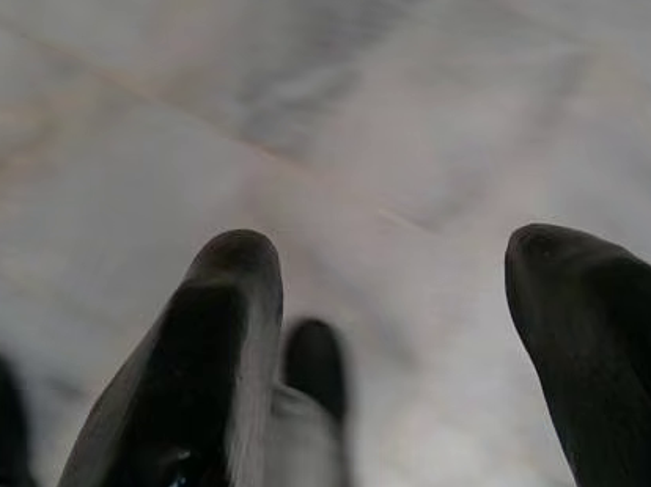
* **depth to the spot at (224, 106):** 66.4 centimeters
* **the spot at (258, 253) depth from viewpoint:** 9.3 centimeters
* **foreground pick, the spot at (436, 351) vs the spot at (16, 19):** The spot at (436, 351)
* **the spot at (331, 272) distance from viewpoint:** 63.9 centimeters
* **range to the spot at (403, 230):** 63.6 centimeters
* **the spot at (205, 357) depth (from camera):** 6.4 centimeters
